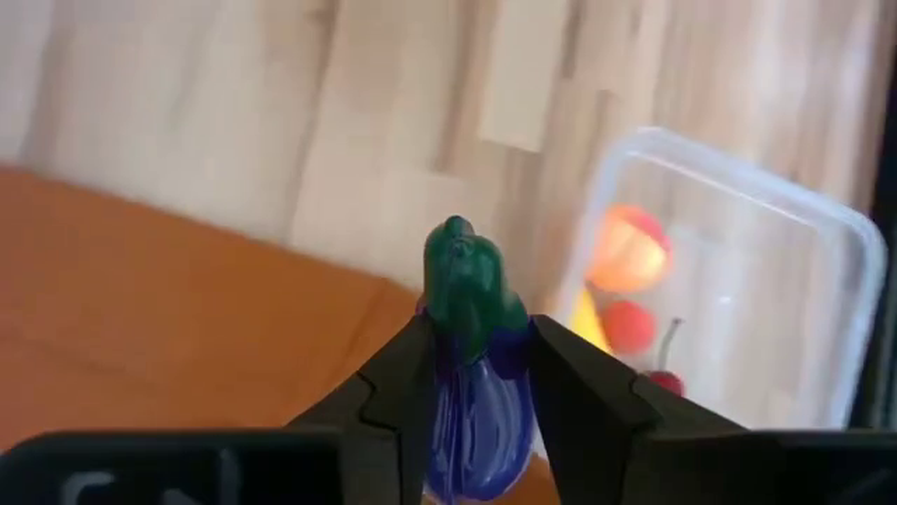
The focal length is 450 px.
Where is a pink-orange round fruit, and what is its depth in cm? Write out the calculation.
Position in the image: (631, 254)
Edge pixels: (622, 293), (641, 209)
Size in pixels = sqrt((641 - 622)^2 + (293 - 209)^2) = 86 px
Real size: about 4.7 cm
Depth = focal length * real size / size in pixels = 450 * 4.7 / 86 = 24.6 cm
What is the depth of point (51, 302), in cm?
22.3
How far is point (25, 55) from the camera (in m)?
0.232
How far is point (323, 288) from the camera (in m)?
0.246
